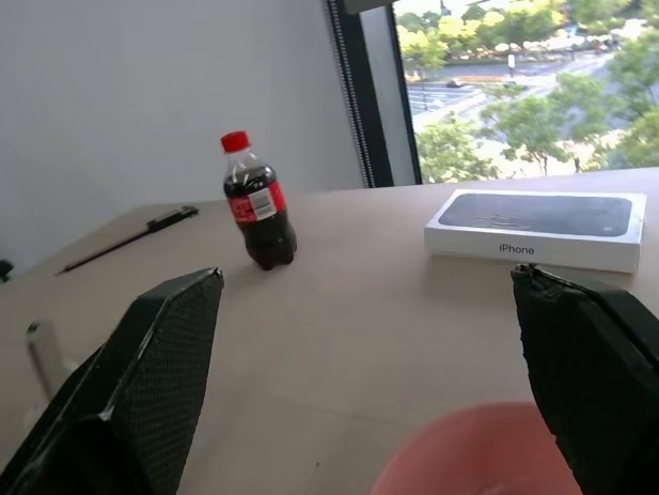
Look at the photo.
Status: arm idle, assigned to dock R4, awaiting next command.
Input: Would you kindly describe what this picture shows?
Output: A black two-fingered gripper is over a pale table holding a bottle of cola, a white iPhone box, a black pen and a pinkish-red bowl, with trees visible through a window.
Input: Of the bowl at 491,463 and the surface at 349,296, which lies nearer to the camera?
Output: The bowl at 491,463.
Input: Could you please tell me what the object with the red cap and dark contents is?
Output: It is a plastic bottle of cola.
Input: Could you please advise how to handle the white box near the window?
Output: Grip its sides gently; avoid dropping it.
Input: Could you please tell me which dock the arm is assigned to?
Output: The arm is assigned to dock R4.
